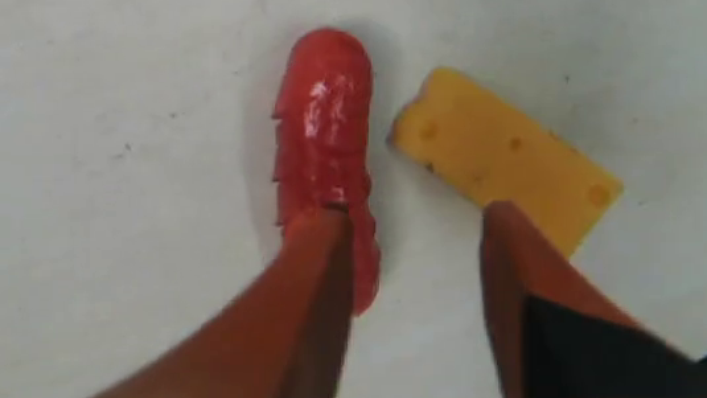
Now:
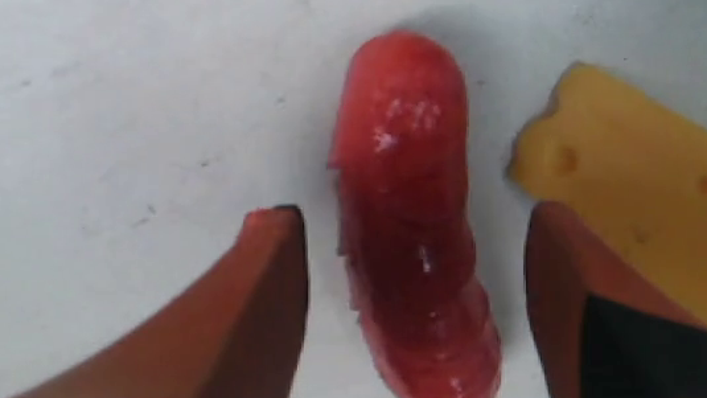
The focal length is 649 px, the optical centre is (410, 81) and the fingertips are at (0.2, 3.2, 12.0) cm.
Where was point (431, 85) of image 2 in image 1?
[351, 65]
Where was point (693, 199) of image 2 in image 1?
[507, 153]
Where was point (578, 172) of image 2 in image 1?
[436, 139]
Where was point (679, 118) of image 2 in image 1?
[501, 102]
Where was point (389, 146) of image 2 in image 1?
[321, 103]
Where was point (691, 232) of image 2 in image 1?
[506, 173]
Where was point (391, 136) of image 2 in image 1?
[323, 97]
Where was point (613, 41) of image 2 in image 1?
[463, 54]
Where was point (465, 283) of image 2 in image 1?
[362, 204]
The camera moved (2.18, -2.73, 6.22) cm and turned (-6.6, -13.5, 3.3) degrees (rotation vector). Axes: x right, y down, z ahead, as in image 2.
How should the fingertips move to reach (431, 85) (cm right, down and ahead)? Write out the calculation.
Same point in image 1: (351, 65)
Lens distortion: small
Corrected for the turn = (351, 65) rotated by (6.6, 13.5, -3.3) degrees = (502, -12)
Parallax in y = -12 - 85 = -97 px
Pixels from centre = -12 - 81 = -93 px
Depth = (focal length * move down - pixels from centre * move ahead) / parallax = (649 * (-2.73) - (-93) * 6.22) / (-97) = (-1771.77 - (-578.46)) / (-97) = -1193.31 / (-97) = 12.3 cm
Right of the camera = (x - centre x) * depth / focal length = (431 - 410) * 12.3 / 649 = 0.4 cm
Down from the camera = (y - centre y) * depth / focal length = (85 - 81) * 12.3 / 649 = 0.1 cm
From the fingertips = (right, down, depth) - fingertips = (0.4, 0.1, 12.3) - (0.2, 3.2, 12.0) = (0.2, -3.1, 0.3) cm
Would the fingertips close on that exact spot? no
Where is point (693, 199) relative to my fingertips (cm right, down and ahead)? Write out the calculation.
Same point in image 1: (507, 153)
Lens distortion: small
Corrected for the turn = (507, 153) rotated by (6.6, 13.5, -3.3) degrees = (673, 69)
Parallax in y = 69 - 199 = -130 px
Pixels from centre = 69 - 81 = -12 px
Depth = (focal length * move down - pixels from centre * move ahead) / parallax = (649 * (-2.73) - (-12) * 6.22) / (-130) = (-1771.77 - (-74.64)) / (-130) = -1697.13 / (-130) = 13.1 cm
Right of the camera = (x - centre x) * depth / focal length = (693 - 410) * 13.1 / 649 = 5.7 cm
Down from the camera = (y - centre y) * depth / focal length = (199 - 81) * 13.1 / 649 = 2.4 cm
From the fingertips = (right, down, depth) - fingertips = (5.7, 2.4, 13.1) - (0.2, 3.2, 12.0) = (5.5, -0.8, 1.1) cm
Would the fingertips close on that exact spot? no
